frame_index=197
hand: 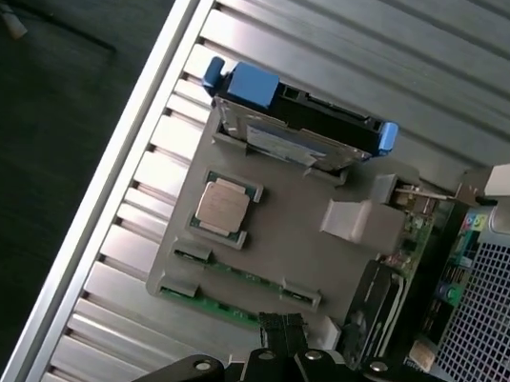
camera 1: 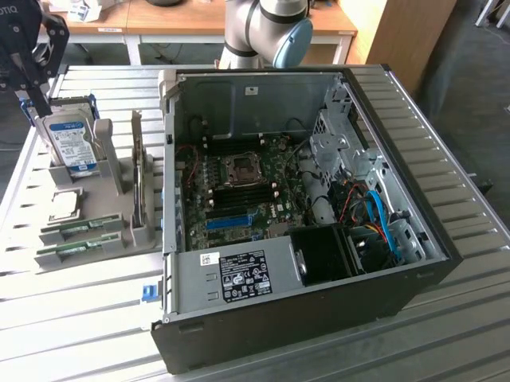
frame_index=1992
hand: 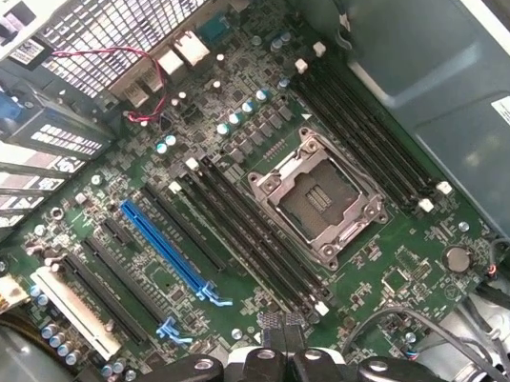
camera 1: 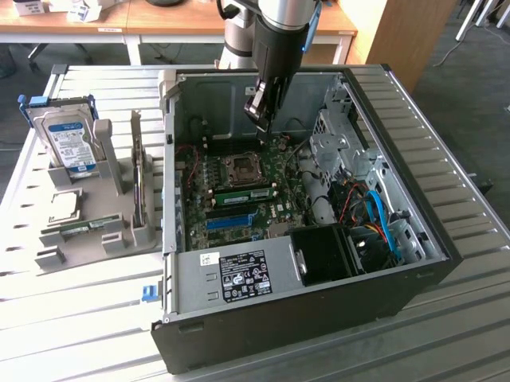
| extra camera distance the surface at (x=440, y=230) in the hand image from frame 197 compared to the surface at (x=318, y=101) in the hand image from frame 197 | 14.6 centimeters |
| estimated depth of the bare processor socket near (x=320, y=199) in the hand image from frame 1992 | 30.6 centimeters |
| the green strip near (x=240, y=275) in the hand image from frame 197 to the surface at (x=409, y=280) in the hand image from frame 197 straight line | 15.1 centimeters |
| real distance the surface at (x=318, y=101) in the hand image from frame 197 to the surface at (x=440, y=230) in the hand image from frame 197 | 22.8 centimeters |
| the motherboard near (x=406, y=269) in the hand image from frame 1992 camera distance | 30.7 centimeters |
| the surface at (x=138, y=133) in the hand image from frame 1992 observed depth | 30.4 centimeters |
